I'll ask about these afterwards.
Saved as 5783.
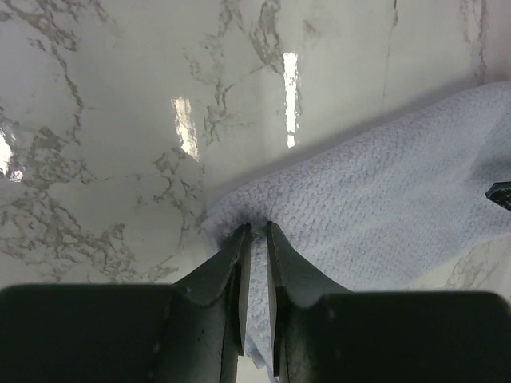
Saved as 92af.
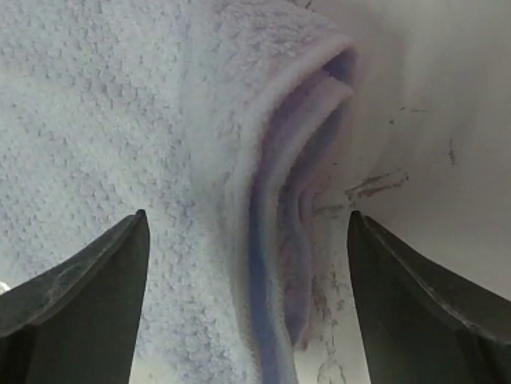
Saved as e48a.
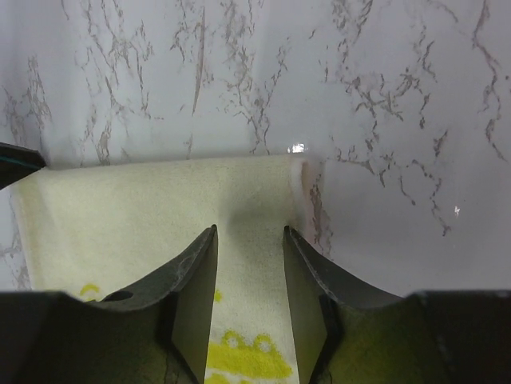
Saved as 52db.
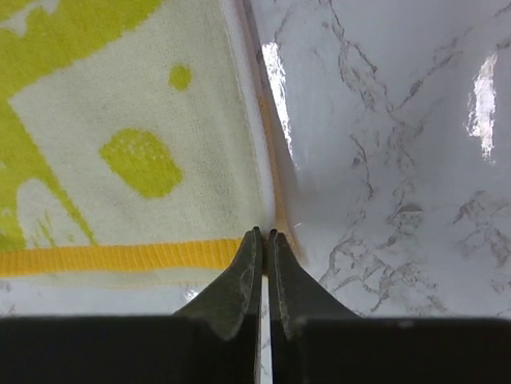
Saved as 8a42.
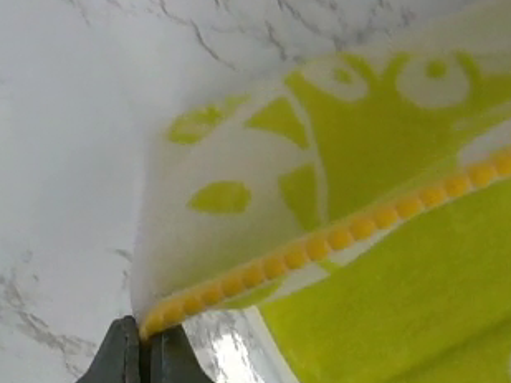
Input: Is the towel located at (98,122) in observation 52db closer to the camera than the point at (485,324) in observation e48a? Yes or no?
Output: no
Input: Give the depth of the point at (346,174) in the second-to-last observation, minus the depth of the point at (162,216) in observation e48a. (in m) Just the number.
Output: -0.039
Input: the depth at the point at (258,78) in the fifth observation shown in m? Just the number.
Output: 0.297
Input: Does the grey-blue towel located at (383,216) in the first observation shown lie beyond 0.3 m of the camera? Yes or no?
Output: no
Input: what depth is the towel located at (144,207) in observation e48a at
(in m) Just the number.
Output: 0.190
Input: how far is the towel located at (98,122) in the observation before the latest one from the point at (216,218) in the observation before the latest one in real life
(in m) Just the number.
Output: 0.064
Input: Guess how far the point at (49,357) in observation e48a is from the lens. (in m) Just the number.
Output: 0.034
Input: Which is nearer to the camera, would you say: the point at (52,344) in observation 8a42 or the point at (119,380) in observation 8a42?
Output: point at (119,380) in observation 8a42
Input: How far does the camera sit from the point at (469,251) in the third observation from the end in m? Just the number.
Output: 0.119
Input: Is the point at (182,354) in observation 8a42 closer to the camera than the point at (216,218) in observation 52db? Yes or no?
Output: yes
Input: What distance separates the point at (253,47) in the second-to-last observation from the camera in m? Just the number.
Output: 0.140
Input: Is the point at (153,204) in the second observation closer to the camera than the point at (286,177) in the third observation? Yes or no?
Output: no
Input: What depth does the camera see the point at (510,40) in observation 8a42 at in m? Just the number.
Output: 0.263
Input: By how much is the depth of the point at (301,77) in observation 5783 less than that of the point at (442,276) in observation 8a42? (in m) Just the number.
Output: 0.141
